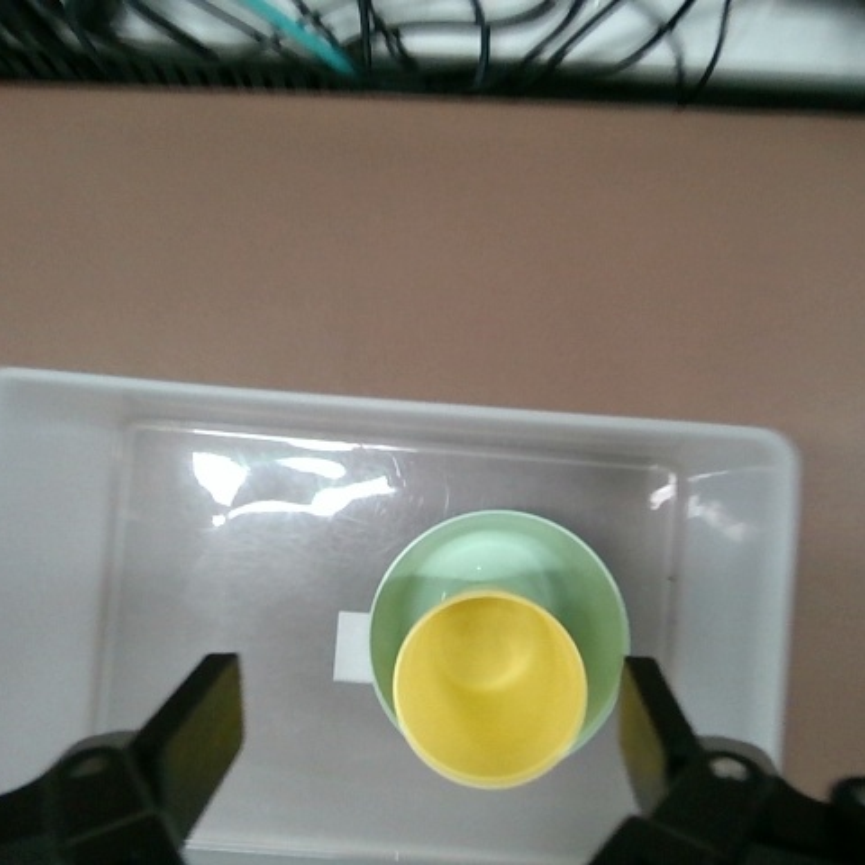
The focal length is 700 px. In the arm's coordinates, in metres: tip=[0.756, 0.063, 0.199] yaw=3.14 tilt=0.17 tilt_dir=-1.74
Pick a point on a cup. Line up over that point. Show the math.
Cup: pixel (491, 689)
Going straight down, the gripper lands at: (444, 598)
Gap right in the picture ≈ 0.022 m
Gap up in the picture ≈ -0.046 m
Picture right, in the arm's axes = (cos(yaw), sin(yaw)) = (cos(3.14), sin(3.14)) = (-1.000, 0.002)
Picture up, in the arm's axes = (-sin(yaw), cos(yaw)) = (-0.002, -1.000)
Move = gap right × picture right + gap up × picture up = 0.022 × (-1.000, 0.002) + (-0.046) × (-0.002, -1.000) = (-0.022, 0.046) m
Goal = tip + move = (0.756, 0.063) + (-0.022, 0.046) = (0.734, 0.109) m
Distance to move = √((-0.022)² + 0.046²) = 0.051 m
Lined up to begin with (within 0.02 m)? 0.051 ≥ 0.02, so no
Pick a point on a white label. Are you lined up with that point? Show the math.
White label: pixel (352, 649)
Going straight down, the gripper lands at: (444, 598)
Gap right in the picture ≈ -0.048 m
Gap up in the picture ≈ -0.028 m
Picture right, in the arm's axes = (cos(yaw), sin(yaw)) = (cos(3.14), sin(3.14)) = (-1.000, 0.002)
Picture up, in the arm's axes = (-sin(yaw), cos(yaw)) = (-0.002, -1.000)
Move = gap right × picture right + gap up × picture up = -0.048 × (-1.000, 0.002) + (-0.028) × (-0.002, -1.000) = (0.048, 0.028) m
Goal = tip + move = (0.756, 0.063) + (0.048, 0.028) = (0.804, 0.091) m
Distance to move = √(0.048² + 0.028²) = 0.056 m
Lined up (within 0.02 m)? 0.056 ≥ 0.02, so no
